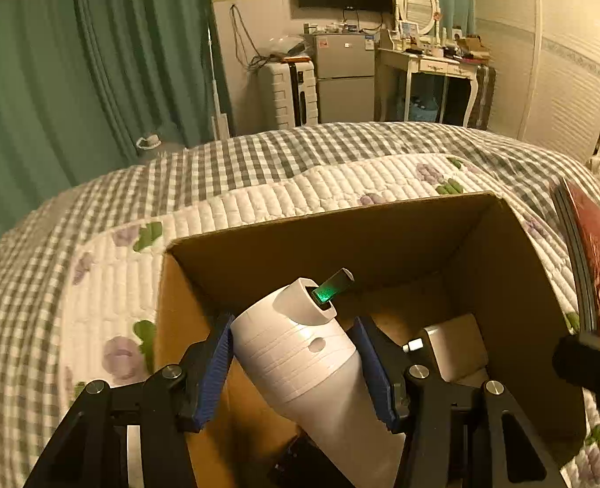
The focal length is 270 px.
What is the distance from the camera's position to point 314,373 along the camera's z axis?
81 millimetres

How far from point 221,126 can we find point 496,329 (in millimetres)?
1909

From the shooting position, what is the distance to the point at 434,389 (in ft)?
0.208

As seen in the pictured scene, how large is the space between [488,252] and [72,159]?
5.296 feet

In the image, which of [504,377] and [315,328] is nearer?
[315,328]

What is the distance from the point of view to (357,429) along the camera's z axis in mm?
82

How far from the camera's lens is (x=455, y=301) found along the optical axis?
0.685 ft

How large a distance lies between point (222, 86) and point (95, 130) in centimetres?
91.2

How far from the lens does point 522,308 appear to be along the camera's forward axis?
132 mm

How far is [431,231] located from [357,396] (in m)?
0.129

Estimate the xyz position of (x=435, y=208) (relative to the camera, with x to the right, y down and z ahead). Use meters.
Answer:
(0.085, -0.022, 0.154)

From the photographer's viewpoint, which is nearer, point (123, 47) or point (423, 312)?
point (423, 312)

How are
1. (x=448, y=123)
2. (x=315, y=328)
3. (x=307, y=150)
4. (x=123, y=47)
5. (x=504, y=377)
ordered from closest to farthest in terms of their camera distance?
1. (x=315, y=328)
2. (x=504, y=377)
3. (x=307, y=150)
4. (x=123, y=47)
5. (x=448, y=123)

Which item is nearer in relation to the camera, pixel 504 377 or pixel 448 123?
pixel 504 377

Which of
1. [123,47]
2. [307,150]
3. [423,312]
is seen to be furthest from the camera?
[123,47]

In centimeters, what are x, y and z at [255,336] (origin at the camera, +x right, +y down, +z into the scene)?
(-1.5, 3.1, 8.8)

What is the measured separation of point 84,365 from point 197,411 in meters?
0.193

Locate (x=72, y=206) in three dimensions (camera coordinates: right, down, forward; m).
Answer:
(-0.331, -0.058, 0.291)

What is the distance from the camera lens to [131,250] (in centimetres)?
24.8

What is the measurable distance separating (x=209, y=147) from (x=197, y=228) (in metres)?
0.172

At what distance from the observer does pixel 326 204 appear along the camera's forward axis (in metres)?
0.283

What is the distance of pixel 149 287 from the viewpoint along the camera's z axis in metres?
0.226

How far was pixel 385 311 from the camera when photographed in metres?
0.214
